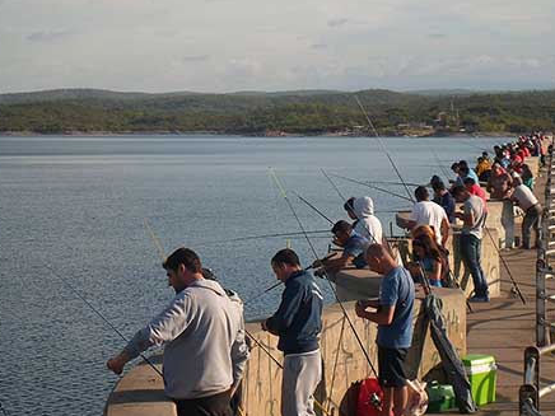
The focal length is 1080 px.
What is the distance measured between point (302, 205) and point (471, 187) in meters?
42.0

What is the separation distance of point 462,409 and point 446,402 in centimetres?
18

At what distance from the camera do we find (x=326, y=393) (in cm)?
896

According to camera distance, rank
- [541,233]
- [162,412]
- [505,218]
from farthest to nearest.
[505,218], [541,233], [162,412]

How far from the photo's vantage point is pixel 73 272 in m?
32.5

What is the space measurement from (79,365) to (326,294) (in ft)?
15.5

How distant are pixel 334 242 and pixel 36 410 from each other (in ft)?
23.3

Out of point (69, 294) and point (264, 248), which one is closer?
point (69, 294)

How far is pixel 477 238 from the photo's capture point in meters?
14.8

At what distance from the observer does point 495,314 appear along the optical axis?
46.1 ft

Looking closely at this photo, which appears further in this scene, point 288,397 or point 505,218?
point 505,218

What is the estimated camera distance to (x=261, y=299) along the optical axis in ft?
80.4

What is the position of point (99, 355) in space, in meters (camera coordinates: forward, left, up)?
(20.75, 3.38, -2.81)

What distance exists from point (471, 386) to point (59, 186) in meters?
71.5

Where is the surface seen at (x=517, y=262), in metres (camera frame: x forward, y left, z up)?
(19.02, -4.19, -0.95)

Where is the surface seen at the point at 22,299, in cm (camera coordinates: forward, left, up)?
(2774, 652, -234)

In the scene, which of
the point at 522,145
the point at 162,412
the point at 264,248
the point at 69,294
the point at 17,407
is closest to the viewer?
the point at 162,412

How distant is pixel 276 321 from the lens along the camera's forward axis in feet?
24.2

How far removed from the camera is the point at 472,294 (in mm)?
15412

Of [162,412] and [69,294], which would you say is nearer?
[162,412]

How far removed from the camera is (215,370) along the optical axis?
638 cm

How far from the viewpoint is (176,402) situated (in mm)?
6389

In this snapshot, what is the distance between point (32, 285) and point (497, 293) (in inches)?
694
